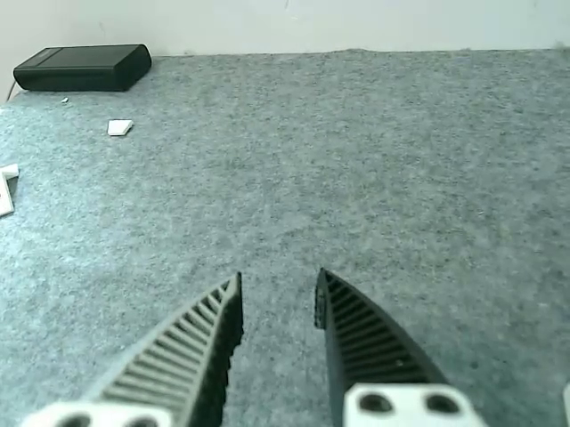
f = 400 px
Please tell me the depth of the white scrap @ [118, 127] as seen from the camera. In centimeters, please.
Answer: 32.8 centimeters
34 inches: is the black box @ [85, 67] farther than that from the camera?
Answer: no
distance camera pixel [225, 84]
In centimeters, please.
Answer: 36.7 centimeters
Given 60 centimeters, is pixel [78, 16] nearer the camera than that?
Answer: yes
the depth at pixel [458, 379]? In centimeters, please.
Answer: 16.2 centimeters
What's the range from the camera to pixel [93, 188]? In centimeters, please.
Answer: 27.1 centimeters
